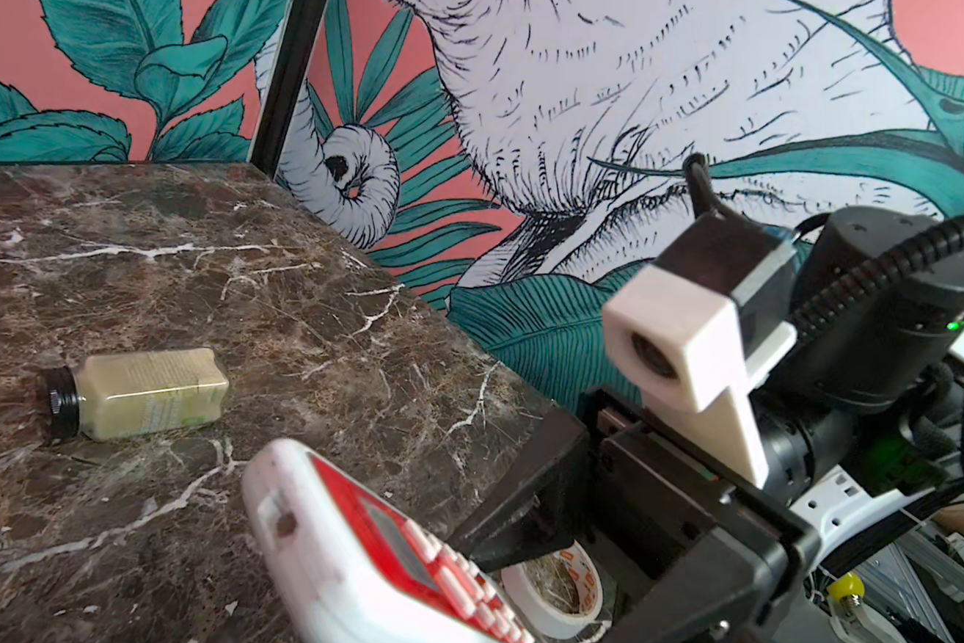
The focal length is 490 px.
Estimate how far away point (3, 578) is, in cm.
25.8
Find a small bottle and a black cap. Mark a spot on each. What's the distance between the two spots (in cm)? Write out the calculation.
Small bottle: at (128, 393), depth ≈ 32.3 cm
Black cap: at (59, 384), depth ≈ 30.4 cm
Gap in the image plane ≈ 3.0 cm
Depth gap = 32.3 - 30.4 = 1.9 cm
Total distance = sqrt(gap in the image plane^2 + depth gap^2) = sqrt(3.0^2 + 1.9^2) = 3.6 cm
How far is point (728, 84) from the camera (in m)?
0.559
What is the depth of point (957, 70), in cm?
48.4
